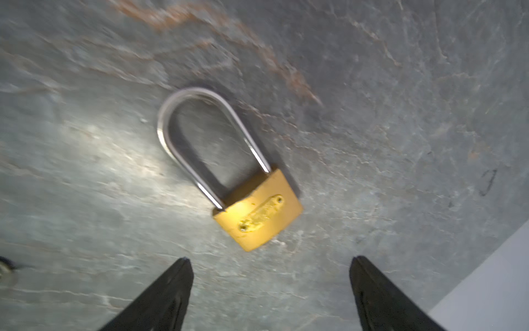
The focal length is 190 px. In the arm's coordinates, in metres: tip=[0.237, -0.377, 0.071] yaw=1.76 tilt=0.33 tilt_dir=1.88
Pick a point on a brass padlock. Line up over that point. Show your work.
Brass padlock: at (263, 205)
Going straight down, the gripper lands at: (246, 213)
Offset right in the image ≈ 0.013 m
Offset up in the image ≈ 0.004 m
Image right, in the arm's axes = (cos(yaw), sin(yaw)) = (cos(1.76), sin(1.76)) = (-0.188, 0.982)
Image up, in the arm's axes = (-sin(yaw), cos(yaw)) = (-0.982, -0.188)
Move = offset right × image right + offset up × image up = 0.013 × (-0.188, 0.982) + 0.004 × (-0.982, -0.188) = (-0.006, 0.012) m
Target = tip + move = (0.237, -0.377) + (-0.006, 0.012) = (0.231, -0.365) m
Length of the move = √((-0.006)² + 0.012²) = 0.013 m
Lined up already (within 0.02 m)? 0.013 < 0.02, so yes
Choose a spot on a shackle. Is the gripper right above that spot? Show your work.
Shackle: at (201, 93)
Going straight down, the gripper lands at: (246, 213)
Offset right in the image ≈ -0.019 m
Offset up in the image ≈ 0.075 m
Image right, in the arm's axes = (cos(yaw), sin(yaw)) = (cos(1.76), sin(1.76)) = (-0.188, 0.982)
Image up, in the arm's axes = (-sin(yaw), cos(yaw)) = (-0.982, -0.188)
Move = offset right × image right + offset up × image up = -0.019 × (-0.188, 0.982) + 0.075 × (-0.982, -0.188) = (-0.070, -0.033) m
Target = tip + move = (0.237, -0.377) + (-0.070, -0.033) = (0.167, -0.410) m
Length of the move = √((-0.070)² + (-0.033)²) = 0.077 m
Lined up (within 0.02 m)? 0.077 ≥ 0.02, so no
